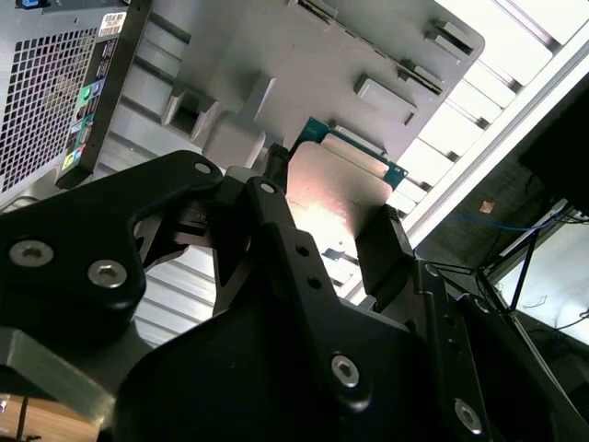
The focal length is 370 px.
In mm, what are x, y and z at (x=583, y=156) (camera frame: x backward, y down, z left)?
(-1054, -185, -847)

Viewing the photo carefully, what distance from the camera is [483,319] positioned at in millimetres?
106

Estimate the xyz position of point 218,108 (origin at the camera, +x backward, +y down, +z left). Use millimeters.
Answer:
(-334, -102, 69)

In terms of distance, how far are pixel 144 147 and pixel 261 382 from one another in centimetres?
34.7

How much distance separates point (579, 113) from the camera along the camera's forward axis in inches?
44.32

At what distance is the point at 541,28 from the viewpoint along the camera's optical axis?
0.299 metres

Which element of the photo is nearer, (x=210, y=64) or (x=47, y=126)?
(x=47, y=126)

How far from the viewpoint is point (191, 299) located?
47.3cm

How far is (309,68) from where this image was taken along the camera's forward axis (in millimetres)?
313

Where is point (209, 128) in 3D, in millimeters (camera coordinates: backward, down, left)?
(-343, -86, 80)

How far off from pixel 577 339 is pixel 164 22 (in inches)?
75.64

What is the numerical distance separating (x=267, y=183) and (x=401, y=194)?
29.7 centimetres

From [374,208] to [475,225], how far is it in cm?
143.9

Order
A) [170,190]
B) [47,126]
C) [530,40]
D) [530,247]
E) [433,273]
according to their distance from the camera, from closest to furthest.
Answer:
[170,190]
[433,273]
[47,126]
[530,40]
[530,247]

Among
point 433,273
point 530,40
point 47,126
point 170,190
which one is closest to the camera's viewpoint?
point 170,190

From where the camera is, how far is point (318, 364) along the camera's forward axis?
0.205 ft

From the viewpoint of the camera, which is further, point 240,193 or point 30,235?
point 240,193

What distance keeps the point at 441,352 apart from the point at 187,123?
289 millimetres

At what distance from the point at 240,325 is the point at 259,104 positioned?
0.200 meters

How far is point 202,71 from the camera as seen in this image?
0.317 metres

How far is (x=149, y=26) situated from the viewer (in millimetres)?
305

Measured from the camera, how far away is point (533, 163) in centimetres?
120.0

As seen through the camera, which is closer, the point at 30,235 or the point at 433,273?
the point at 30,235
